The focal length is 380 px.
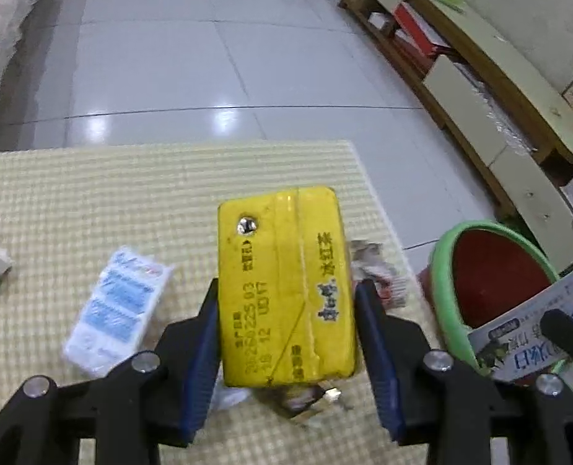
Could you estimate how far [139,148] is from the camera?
40.7 cm

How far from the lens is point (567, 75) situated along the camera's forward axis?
44.82 inches

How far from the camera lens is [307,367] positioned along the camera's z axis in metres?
0.099

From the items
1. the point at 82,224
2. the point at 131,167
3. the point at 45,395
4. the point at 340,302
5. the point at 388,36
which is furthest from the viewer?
the point at 388,36

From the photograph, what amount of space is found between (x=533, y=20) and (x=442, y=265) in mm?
1517

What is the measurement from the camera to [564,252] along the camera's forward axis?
39.41 inches

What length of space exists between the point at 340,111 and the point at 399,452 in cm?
118.0

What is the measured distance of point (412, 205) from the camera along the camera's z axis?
3.737 feet

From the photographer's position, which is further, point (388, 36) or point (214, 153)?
point (388, 36)

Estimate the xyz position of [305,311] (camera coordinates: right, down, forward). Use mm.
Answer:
(5, 22, 103)

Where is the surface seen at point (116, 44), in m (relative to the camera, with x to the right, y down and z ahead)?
(-0.633, -0.674, 1.173)

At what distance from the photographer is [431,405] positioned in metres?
0.069

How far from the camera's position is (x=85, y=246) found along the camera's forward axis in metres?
0.328

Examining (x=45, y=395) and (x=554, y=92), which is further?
(x=554, y=92)

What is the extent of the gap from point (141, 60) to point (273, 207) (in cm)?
129.7

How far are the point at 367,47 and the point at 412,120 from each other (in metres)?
0.519

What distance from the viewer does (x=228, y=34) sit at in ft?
4.536

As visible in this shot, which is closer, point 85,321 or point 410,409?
point 410,409

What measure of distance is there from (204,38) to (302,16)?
0.593 metres

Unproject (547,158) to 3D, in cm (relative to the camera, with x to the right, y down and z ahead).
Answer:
(85.6, -22.0, 101.2)

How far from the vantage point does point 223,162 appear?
0.432 m

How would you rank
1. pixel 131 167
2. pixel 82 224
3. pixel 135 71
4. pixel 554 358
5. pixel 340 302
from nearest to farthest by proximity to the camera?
pixel 340 302, pixel 554 358, pixel 82 224, pixel 131 167, pixel 135 71

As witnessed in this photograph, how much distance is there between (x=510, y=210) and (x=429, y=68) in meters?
0.667
